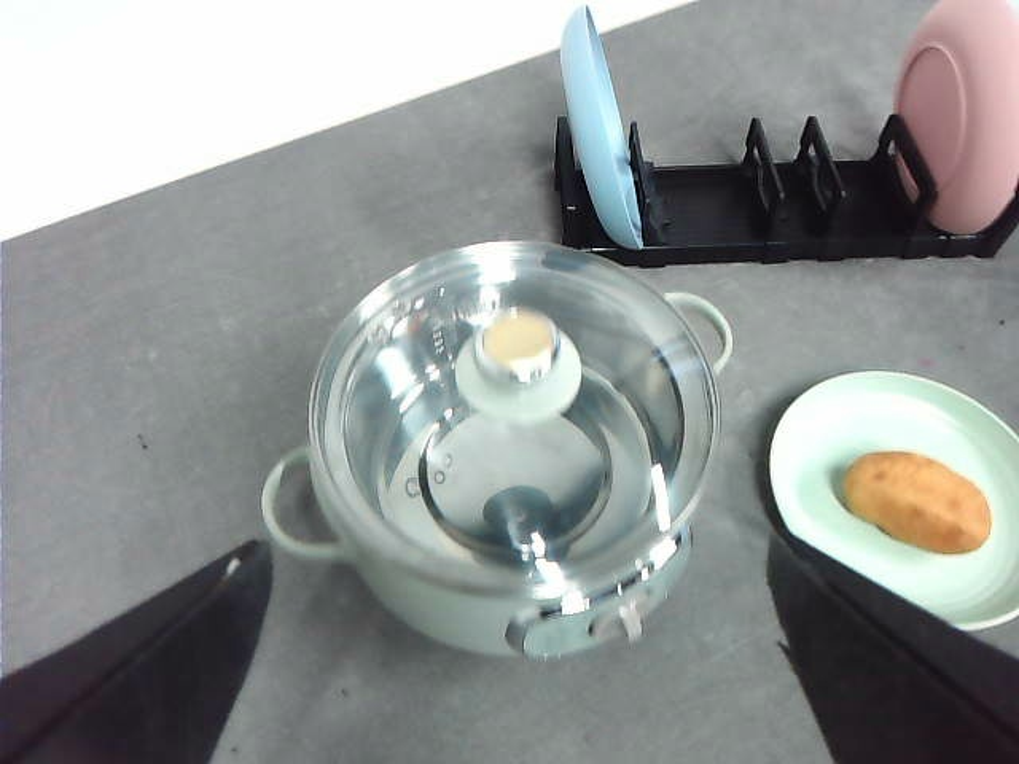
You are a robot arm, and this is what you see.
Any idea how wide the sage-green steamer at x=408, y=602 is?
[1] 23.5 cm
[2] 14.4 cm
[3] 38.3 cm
1
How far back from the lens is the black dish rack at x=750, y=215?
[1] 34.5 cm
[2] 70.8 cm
2
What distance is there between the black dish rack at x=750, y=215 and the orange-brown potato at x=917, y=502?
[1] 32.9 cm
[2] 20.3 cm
1
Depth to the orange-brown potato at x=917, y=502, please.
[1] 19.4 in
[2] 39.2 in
1
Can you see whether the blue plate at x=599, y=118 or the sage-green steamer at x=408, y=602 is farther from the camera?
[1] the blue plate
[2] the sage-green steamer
1
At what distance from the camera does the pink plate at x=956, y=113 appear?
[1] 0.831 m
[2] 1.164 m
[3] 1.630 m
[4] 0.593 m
4
